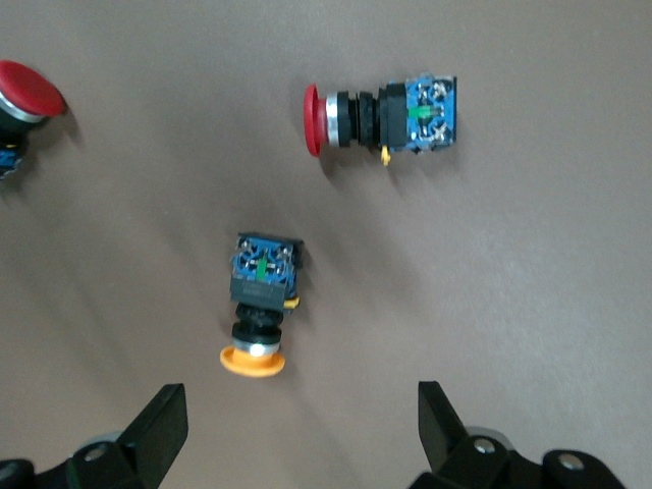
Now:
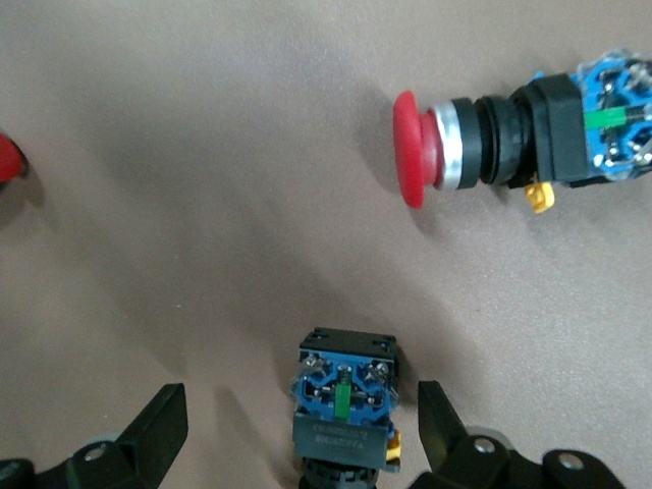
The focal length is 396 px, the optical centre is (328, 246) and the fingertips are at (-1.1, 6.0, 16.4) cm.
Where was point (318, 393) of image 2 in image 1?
[247, 264]
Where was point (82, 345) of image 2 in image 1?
[99, 234]
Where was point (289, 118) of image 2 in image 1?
[247, 92]
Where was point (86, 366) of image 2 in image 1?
[101, 248]
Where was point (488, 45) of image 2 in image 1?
[375, 56]
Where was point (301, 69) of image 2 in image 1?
[257, 60]
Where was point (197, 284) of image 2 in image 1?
[179, 198]
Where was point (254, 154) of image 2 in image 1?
[223, 114]
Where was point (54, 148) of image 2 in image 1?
[87, 96]
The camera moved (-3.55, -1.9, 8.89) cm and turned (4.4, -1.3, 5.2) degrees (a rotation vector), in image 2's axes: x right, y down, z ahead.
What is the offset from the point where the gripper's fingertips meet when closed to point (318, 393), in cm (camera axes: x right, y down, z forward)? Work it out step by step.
Same point in image 1: (247, 264)
Lens distortion: small
With the camera's turn undone = (247, 264) rotated by (-4.4, 1.3, -5.2) degrees = (259, 301)
Shift in y = 301 − 393 = -92 px
Pixels from centre = 301 − 246 = 55 px
Depth = (focal length × move down − pixels from centre × move ahead) / shift = (396 × (-1.9) − 55 × 8.89) / (-92) = (-752.4 − 488.95) / (-92) = -1241.35 / (-92) = 13.5 cm
Right of the camera = (x − centre x) × depth / focal length = (318 − 328) × 13.5 / 396 = -0.3 cm
Down from the camera = (y − centre y) × depth / focal length = (393 − 246) × 13.5 / 396 = 5.0 cm
From the fingertips = (right, down, depth) − fingertips = (-0.3, 5.0, 13.5) − (-1.1, 6.0, 16.4) = (0.8, -1.0, -2.9) cm
Between the fingers? maybe
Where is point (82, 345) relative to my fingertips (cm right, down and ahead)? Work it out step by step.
Same point in image 1: (99, 234)
Lens distortion: small
With the camera's turn undone = (99, 234) rotated by (-4.4, 1.3, -5.2) degrees = (111, 285)
Shift in y = 285 − 345 = -60 px
Pixels from centre = 285 − 246 = 39 px
Depth = (focal length × move down − pixels from centre × move ahead) / shift = (396 × (-1.9) − 39 × 8.89) / (-60) = (-752.4 − 346.71) / (-60) = -1099.11 / (-60) = 18.3 cm
Right of the camera ≈ -11.5 cm
Down from the camera ≈ 4.7 cm
From the fingertips = (right, down, depth) − fingertips = (-11.5, 4.7, 18.3) − (-1.1, 6.0, 16.4) = (-10.4, -1.3, 1.9) cm
Between the fingers? no
